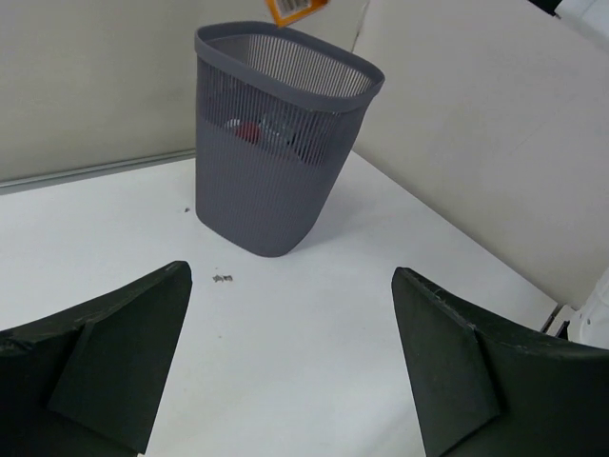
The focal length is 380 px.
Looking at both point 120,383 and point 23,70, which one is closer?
point 120,383

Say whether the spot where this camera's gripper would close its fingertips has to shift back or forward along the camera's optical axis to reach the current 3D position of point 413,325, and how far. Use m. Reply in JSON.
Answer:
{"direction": "back", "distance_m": 0.028}

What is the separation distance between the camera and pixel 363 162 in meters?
0.98

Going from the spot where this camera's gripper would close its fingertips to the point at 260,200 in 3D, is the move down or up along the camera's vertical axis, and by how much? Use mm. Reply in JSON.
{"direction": "up", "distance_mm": 63}

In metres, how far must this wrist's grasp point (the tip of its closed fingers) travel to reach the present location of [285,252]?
0.49

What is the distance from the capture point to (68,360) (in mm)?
74

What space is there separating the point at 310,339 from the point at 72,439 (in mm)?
472

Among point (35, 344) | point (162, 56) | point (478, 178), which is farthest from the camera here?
point (478, 178)

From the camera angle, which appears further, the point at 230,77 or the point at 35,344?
the point at 230,77

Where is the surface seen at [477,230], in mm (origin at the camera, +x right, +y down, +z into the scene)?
(394, -3, 850)

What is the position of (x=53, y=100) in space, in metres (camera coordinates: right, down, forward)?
(-0.403, -0.212, 0.594)

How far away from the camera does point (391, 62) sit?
89.6 cm

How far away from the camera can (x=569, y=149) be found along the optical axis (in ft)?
2.23

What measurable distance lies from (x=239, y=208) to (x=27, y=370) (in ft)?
1.71

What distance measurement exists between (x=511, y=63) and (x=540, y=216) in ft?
1.00

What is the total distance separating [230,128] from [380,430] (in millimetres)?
432

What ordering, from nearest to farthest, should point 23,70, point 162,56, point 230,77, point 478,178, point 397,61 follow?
1. point 230,77
2. point 23,70
3. point 162,56
4. point 478,178
5. point 397,61

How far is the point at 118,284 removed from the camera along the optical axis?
0.52m

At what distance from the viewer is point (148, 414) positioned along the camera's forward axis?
0.11 meters

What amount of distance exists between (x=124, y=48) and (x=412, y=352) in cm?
68.6

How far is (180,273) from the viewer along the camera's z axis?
0.14m

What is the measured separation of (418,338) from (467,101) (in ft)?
2.63

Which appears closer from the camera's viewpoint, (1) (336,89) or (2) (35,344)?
(2) (35,344)

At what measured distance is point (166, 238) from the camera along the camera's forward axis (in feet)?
1.98

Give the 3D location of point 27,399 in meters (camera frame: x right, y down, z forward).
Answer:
(-0.048, 0.029, 0.063)

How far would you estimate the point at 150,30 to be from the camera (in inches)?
24.54

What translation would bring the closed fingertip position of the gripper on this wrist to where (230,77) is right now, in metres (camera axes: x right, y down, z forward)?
(-0.084, -0.205, 0.304)
